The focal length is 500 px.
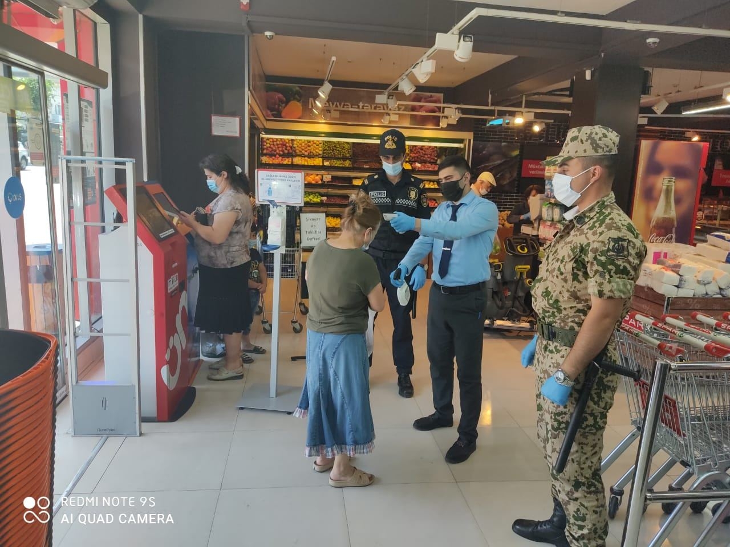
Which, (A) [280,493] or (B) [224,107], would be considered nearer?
(A) [280,493]

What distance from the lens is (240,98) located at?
5.20 metres

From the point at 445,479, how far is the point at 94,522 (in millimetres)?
1768

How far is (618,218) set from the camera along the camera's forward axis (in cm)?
180

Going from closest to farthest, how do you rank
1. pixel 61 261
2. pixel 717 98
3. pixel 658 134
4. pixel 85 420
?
pixel 85 420 → pixel 61 261 → pixel 717 98 → pixel 658 134

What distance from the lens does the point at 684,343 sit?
2.18 m

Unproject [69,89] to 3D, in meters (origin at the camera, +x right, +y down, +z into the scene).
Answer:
(-2.28, -1.43, 3.83)

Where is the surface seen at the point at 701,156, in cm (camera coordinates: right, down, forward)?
(375, -131, 554)

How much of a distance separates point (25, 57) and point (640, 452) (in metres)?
2.59

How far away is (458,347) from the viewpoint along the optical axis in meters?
2.96

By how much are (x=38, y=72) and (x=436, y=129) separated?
792cm

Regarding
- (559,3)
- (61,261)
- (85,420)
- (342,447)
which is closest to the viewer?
(342,447)

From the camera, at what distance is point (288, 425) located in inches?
130

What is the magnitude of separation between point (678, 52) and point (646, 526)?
501 centimetres

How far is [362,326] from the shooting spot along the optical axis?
2.48 meters

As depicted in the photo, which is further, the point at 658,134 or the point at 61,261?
the point at 658,134

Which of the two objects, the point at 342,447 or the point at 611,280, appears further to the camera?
the point at 342,447

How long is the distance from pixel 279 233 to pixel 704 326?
10.7 feet

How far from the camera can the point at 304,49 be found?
24.3 feet

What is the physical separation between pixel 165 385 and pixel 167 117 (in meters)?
3.02

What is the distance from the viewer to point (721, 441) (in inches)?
78.1

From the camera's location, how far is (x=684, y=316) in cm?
386

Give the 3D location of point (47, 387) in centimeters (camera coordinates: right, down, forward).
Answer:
(-77, 28, 121)
